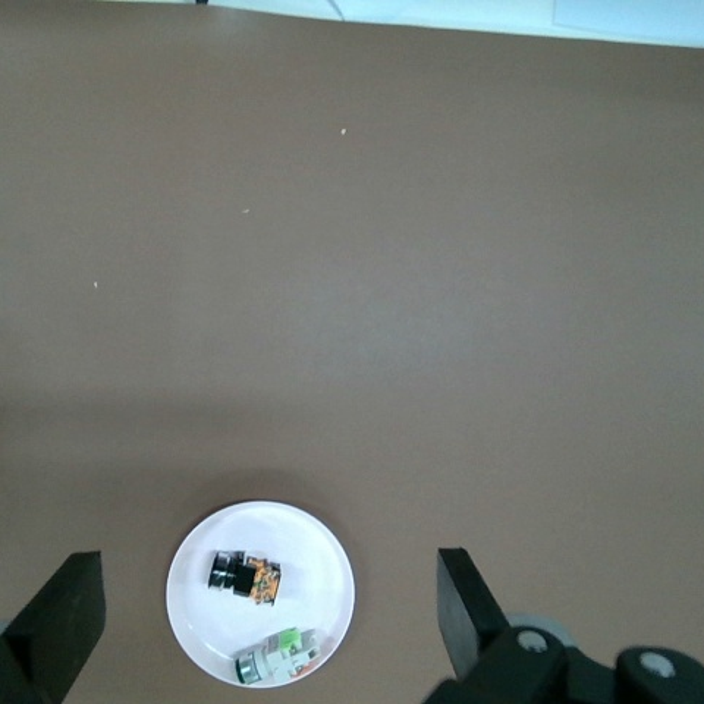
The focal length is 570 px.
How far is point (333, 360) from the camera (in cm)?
57.5
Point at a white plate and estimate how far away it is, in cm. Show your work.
Position in the image: (217, 624)
Edges: (167, 594), (354, 594)
Size in pixels = 354 − 167 = 187 px
Actual size ≈ 18.4 cm
Depth = focal length × actual size ÷ size in pixels = 570 × 18.4 ÷ 187 = 56.1 cm
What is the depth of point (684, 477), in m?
0.584
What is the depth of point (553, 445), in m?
0.581
